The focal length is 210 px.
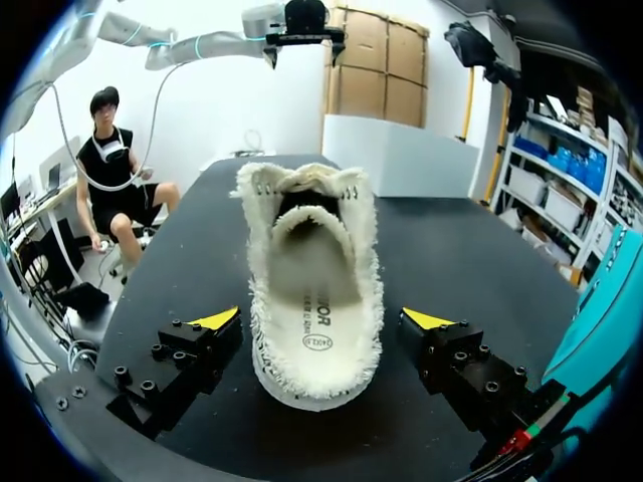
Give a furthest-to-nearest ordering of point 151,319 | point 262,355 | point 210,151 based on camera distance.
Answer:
point 210,151 → point 151,319 → point 262,355

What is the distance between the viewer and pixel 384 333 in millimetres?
145

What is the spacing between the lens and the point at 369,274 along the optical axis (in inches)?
4.51

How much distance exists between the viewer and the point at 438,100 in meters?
1.36

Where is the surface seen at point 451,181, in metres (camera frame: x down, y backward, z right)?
(-0.133, -0.412, 0.295)

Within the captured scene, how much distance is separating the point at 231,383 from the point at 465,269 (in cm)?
26.1

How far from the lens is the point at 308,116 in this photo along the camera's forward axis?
1294mm

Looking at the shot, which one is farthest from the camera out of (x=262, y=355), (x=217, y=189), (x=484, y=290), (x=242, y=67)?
(x=242, y=67)

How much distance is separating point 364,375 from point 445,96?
213.9 centimetres

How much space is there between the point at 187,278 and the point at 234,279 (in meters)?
0.05

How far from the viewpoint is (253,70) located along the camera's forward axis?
1.02 m

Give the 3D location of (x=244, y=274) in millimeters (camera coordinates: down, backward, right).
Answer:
(34, -189, -74)

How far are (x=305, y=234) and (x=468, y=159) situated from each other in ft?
1.54

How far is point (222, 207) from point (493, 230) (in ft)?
1.62

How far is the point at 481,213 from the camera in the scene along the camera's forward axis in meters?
0.38

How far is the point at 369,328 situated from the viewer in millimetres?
97

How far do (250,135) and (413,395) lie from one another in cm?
153.5

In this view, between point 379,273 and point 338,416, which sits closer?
point 338,416

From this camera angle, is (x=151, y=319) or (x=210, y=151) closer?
(x=151, y=319)

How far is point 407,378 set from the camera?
4.41 inches

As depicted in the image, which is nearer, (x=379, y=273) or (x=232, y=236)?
(x=379, y=273)

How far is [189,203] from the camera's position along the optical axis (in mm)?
317

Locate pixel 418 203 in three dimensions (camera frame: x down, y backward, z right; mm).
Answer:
(-69, -377, 184)
